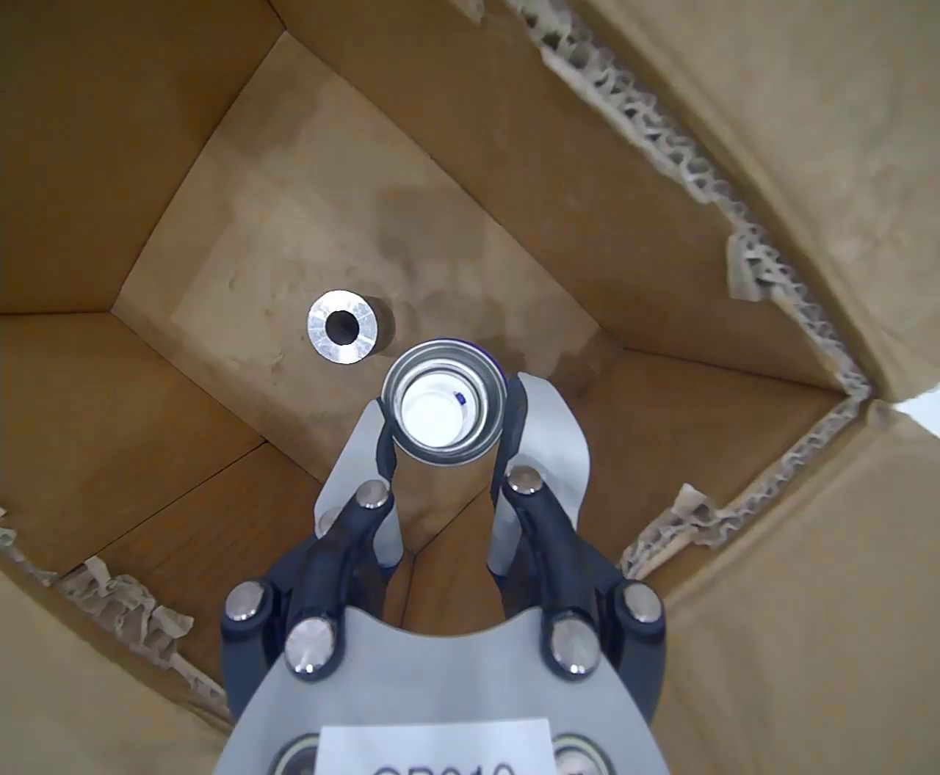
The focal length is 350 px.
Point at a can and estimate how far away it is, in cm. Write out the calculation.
Pixel: (445, 391)
Endpoints: (443, 338), (443, 465)
Size in pixels = 465 - 338 = 127 px
Real size ~ 4.0 cm
Distance from the camera = focal length * real size / size in pixels = 350 * 4.0 / 127 = 11.0 cm
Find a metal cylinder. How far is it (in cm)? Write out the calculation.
Pixel: (350, 326)
Endpoints: (350, 291), (350, 363)
Size in pixels = 363 - 291 = 72 px
Real size ~ 3.9 cm
Distance from the camera = focal length * real size / size in pixels = 350 * 3.9 / 72 = 19.0 cm
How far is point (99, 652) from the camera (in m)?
0.117
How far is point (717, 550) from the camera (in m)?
0.102
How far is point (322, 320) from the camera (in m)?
0.192
